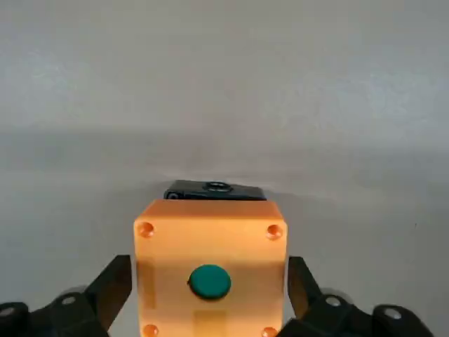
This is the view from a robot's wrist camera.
Work out whether, in its camera frame, the gripper shifts up or down to point straight at the orange button box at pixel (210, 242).
a) up
b) down
a) up
Work out whether, in its camera frame, the gripper shifts up or down to point straight at the black block.
a) up
b) down
a) up
Compute the distance along the gripper's forward axis from the finger tips to the black block.
a) 0.02 meters
b) 0.04 meters
b) 0.04 meters
Fingertips to the green button: how far (m)? A rough figure will do.
0.02 meters
